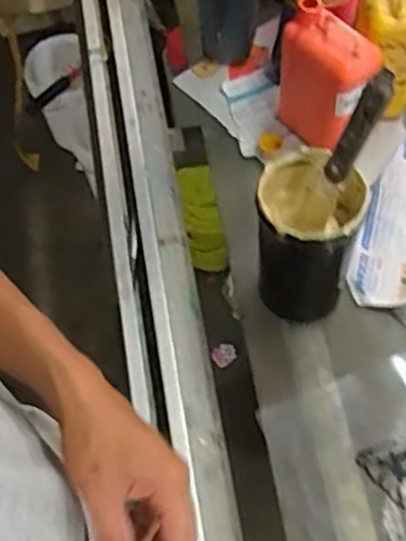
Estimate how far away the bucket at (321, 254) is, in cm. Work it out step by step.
Opposite edges: (328, 151), (276, 316)
Physical size ≈ 17.5 cm
Apparent size = √((328 - 276)² + (316 - 151)²) = 173 px
Focal length ≈ 690 px
Distance from the camera = focal length × physical size / apparent size = 690 × 17.5 / 173 = 69.8 cm
